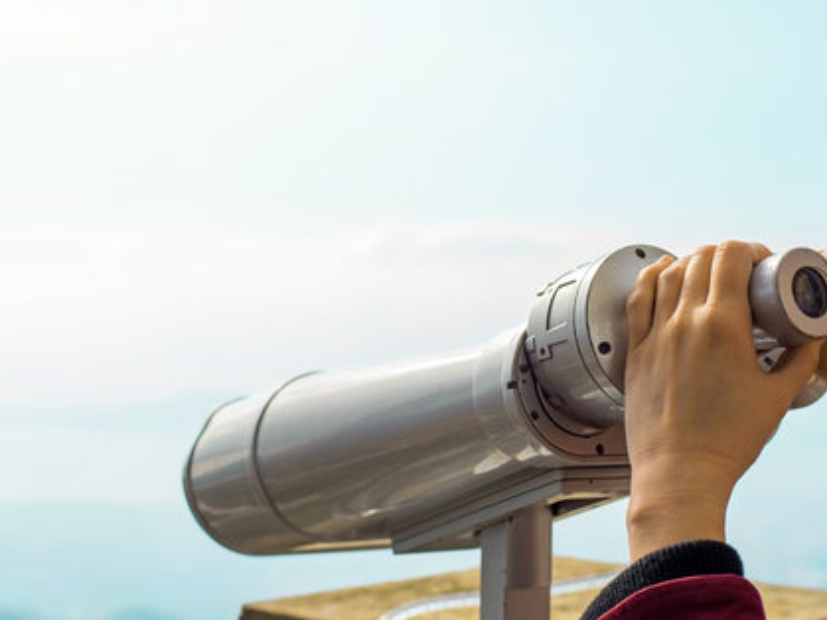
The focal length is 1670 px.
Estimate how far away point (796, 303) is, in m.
0.859
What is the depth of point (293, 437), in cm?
123.5
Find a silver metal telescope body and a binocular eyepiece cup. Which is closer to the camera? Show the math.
Silver metal telescope body: at (462, 423), depth ~ 108.4 cm
Binocular eyepiece cup: at (796, 297), depth ~ 86.5 cm
Comparison: 86.5 < 108.4
Answer: binocular eyepiece cup
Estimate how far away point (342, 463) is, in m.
1.184
